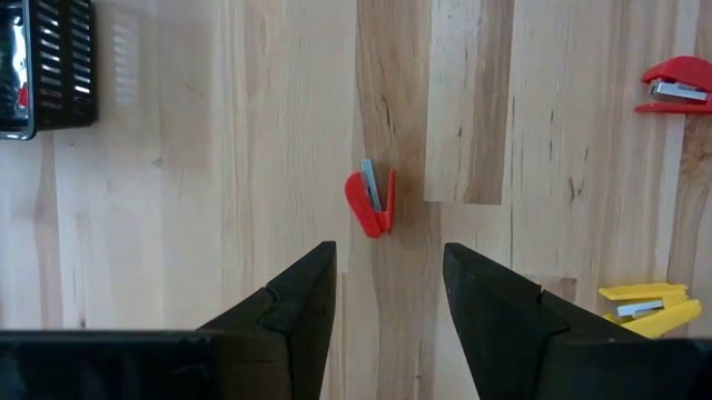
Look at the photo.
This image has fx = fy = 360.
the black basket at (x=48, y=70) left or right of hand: Left.
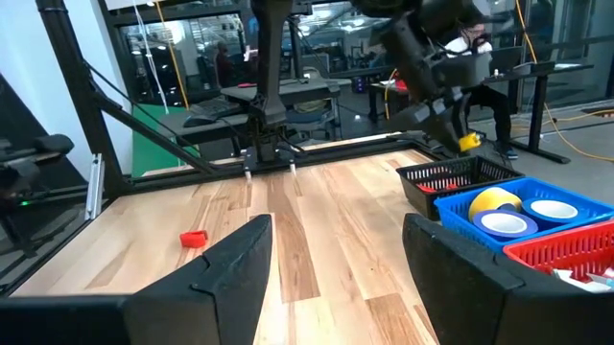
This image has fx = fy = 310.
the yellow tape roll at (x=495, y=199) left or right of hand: Right.
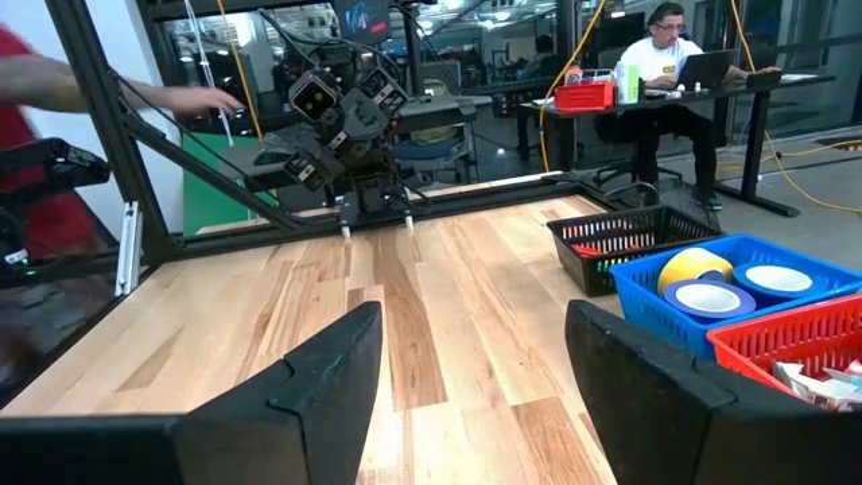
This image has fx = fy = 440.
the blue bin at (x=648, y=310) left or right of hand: Right.
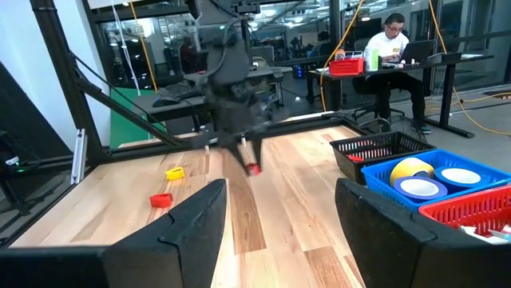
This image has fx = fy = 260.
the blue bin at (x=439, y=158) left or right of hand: Right.
